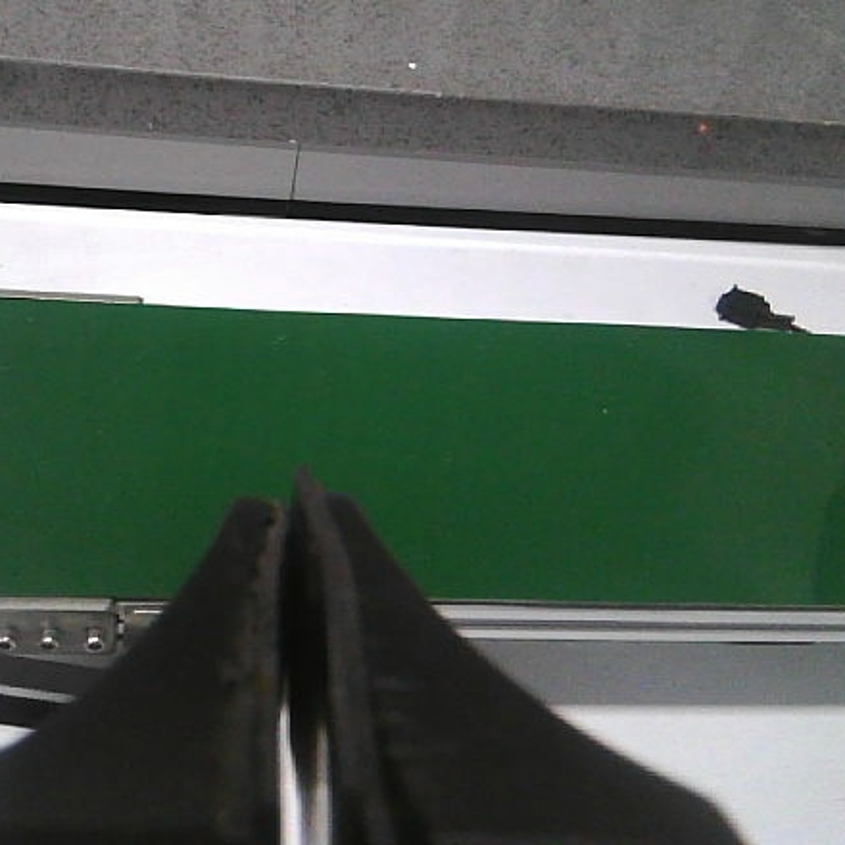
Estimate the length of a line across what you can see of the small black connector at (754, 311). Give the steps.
True size ≈ 4.6 cm
Opposite edges: (719, 301), (795, 323)
Size in the image = √((795 − 719)² + (323 − 301)²) = 79 px
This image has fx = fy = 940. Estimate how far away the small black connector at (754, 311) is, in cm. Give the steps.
Distance = focal length × true size ÷ size in the image = 940 × 4.6 ÷ 79 = 54.7 cm
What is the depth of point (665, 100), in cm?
56.8
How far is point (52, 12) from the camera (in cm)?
56.5
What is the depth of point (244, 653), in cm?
7.6
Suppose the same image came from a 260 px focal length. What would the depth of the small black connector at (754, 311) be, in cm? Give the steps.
Distance = focal length × true size ÷ size in the image = 260 × 4.6 ÷ 79 = 15.1 cm
